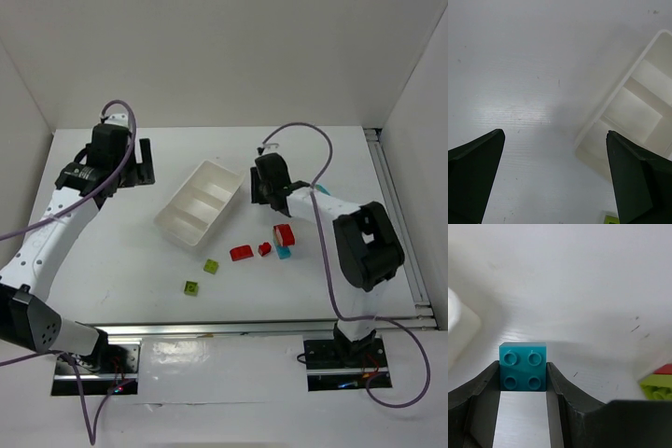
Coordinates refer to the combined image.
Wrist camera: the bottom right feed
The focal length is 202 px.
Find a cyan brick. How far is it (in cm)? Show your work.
Location: (523, 365)
Edge pixels: (500, 366), (546, 366)
Size in the image = 546 − 500 = 46 px
Actual size ≈ 3.1 cm
Distance from the camera = focal length × actual size ÷ size in the image = 202 × 3.1 ÷ 46 = 13.6 cm
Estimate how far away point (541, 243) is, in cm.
21.8
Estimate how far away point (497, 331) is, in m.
0.223
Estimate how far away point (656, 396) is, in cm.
19.3
